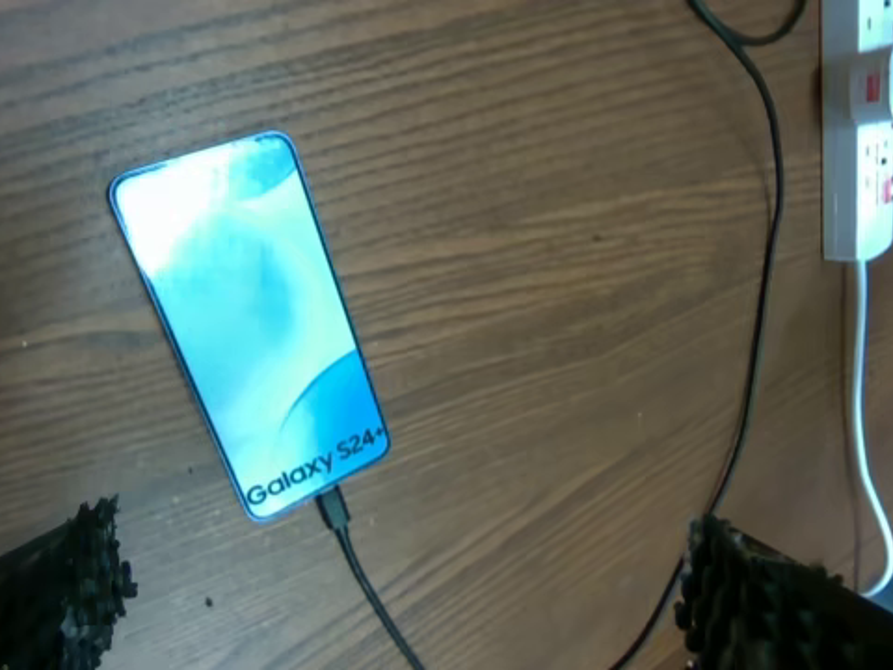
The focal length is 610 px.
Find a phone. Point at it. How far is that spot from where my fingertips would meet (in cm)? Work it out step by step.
Where the fingertips would meet: at (402, 550), depth: about 9.5 cm
Phone: at (214, 213), depth: about 24.2 cm
Ahead = object depth - fingertip depth = 24.2 - 9.5 = 14.7 cm
Right of the fingertips: about -7.7 cm
Down from the fingertips: about -8.3 cm
Total distance = sqrt(ahead^2 + right^2 + down^2) = sqrt(14.7^2 + (-7.7)^2 + (-8.3)^2) = 18.6 cm
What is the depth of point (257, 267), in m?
0.254
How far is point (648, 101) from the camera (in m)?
0.359
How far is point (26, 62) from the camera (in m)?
0.212
